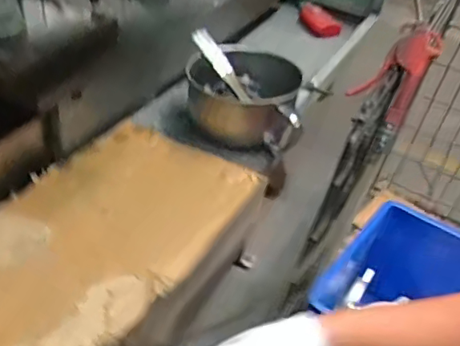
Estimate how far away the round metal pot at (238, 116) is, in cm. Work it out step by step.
Opposite edges: (186, 80), (302, 80)
True size ≈ 15.2 cm
Size in pixels = 302 - 186 = 116 px
Focal length ≈ 530 px
Depth = focal length × true size / size in pixels = 530 × 15.2 / 116 = 69.4 cm
